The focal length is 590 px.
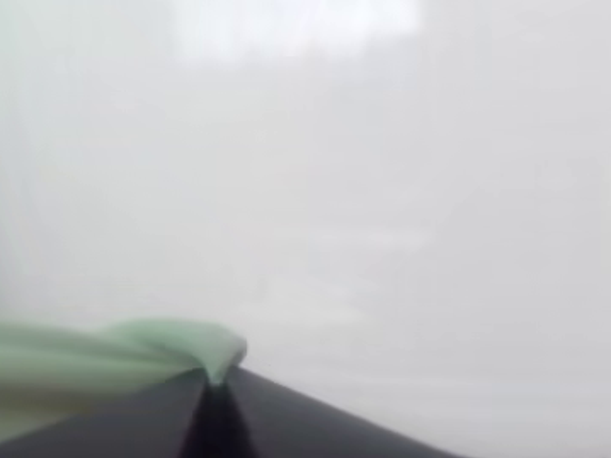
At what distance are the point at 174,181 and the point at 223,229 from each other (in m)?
0.073

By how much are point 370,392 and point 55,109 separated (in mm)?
482

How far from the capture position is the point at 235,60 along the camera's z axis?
558mm

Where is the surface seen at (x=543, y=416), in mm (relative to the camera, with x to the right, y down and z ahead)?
(275, 208, 601)

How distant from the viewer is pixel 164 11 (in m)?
0.556

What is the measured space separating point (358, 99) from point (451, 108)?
0.294ft

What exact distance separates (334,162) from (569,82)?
0.799ft

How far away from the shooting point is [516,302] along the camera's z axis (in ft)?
1.879

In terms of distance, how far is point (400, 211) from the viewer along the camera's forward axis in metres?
0.572

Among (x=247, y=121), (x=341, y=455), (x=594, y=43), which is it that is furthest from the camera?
(x=247, y=121)

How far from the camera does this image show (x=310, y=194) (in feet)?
1.919

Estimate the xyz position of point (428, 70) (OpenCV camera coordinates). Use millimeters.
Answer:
(117, -146, 524)

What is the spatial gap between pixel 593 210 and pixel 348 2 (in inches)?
12.15

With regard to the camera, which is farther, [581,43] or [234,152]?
[234,152]

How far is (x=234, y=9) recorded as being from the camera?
541mm

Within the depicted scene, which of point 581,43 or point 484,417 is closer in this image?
point 581,43

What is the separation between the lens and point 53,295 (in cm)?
69.5

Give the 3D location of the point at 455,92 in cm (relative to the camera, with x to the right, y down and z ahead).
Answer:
(14.2, -12.6, 52.6)

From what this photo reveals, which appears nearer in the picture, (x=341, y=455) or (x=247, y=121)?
(x=341, y=455)

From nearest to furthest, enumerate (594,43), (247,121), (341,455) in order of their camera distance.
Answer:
(341,455)
(594,43)
(247,121)

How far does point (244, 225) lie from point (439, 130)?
0.223 metres

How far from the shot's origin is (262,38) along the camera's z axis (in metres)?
0.545

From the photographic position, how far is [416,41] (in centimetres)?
51.7
